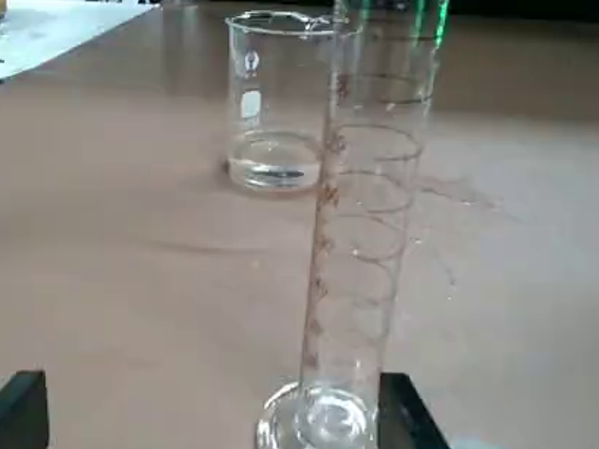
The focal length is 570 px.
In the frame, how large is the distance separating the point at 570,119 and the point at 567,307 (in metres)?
0.386

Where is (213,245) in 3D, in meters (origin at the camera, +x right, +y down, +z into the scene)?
(-0.055, 0.013, 0.362)

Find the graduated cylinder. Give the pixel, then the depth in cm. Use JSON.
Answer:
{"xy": [358, 261], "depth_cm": 17.8}

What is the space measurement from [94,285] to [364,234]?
0.199 metres

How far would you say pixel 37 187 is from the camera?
41.5 cm

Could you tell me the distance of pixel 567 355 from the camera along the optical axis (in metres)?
0.299

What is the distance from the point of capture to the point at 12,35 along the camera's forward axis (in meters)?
0.876

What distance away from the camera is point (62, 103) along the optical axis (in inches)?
23.24

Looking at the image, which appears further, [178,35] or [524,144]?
[178,35]

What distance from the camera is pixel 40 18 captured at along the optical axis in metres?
1.039

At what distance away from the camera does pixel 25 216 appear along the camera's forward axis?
0.374m

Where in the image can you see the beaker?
[275,101]

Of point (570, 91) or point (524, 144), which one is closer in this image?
point (524, 144)

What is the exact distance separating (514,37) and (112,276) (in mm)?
1007

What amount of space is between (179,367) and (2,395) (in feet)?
0.484

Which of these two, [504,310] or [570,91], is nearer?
[504,310]

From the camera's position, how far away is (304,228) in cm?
39.3

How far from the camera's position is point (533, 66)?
87.5 cm

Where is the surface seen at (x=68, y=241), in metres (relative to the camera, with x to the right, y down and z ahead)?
(-0.148, 0.011, 0.353)
